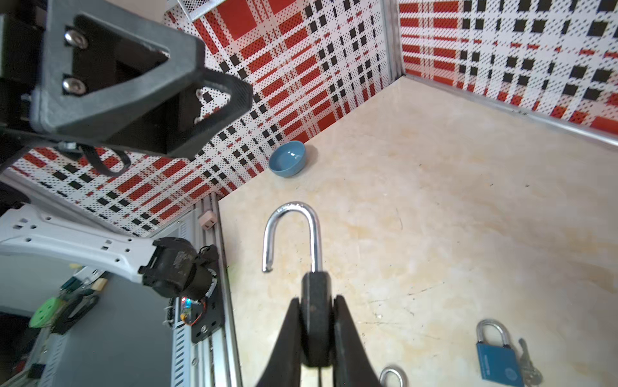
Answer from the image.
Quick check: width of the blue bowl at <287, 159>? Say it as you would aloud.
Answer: twelve centimetres
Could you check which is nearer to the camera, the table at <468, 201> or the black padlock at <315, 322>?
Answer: the black padlock
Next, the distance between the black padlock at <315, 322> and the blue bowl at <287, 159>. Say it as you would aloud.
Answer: sixty centimetres
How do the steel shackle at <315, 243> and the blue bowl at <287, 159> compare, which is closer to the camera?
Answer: the steel shackle
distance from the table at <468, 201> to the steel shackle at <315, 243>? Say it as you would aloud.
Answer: forty-one centimetres
